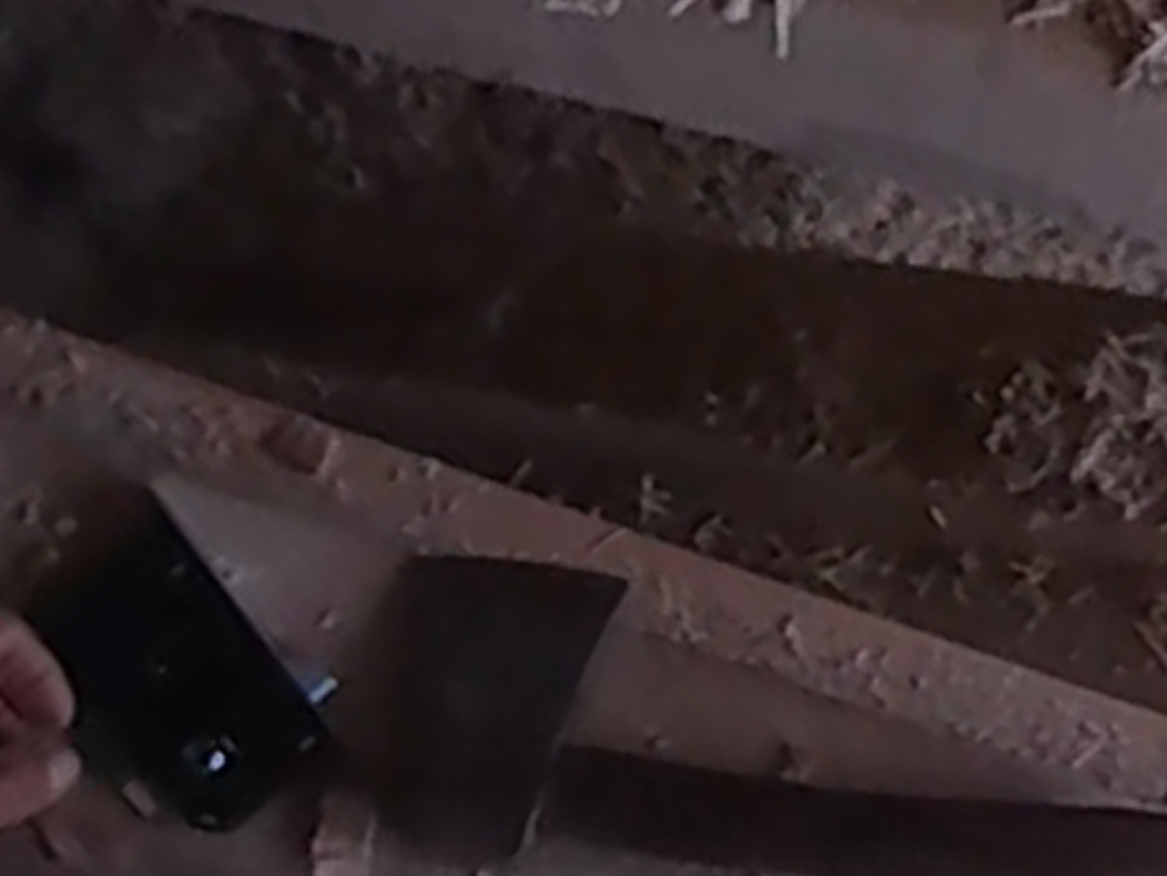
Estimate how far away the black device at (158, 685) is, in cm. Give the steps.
Edges: (65, 569), (272, 799)
Actual size ≈ 11.6 cm
Apparent size = √((272 - 65)² + (799 - 569)²) = 309 px
Focal length ≈ 1810 px
Depth = focal length × actual size / apparent size = 1810 × 11.6 / 309 = 67.9 cm
